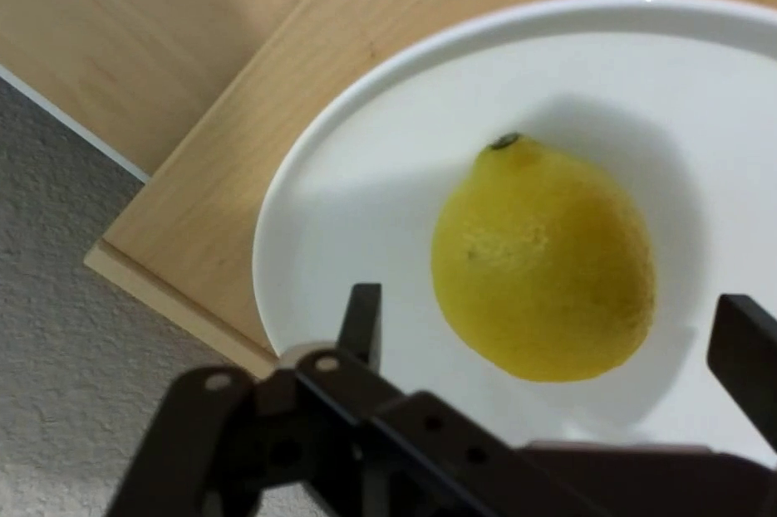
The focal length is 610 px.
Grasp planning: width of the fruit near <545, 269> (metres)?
around 0.074 m
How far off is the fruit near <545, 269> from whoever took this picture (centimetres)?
around 17.3 cm
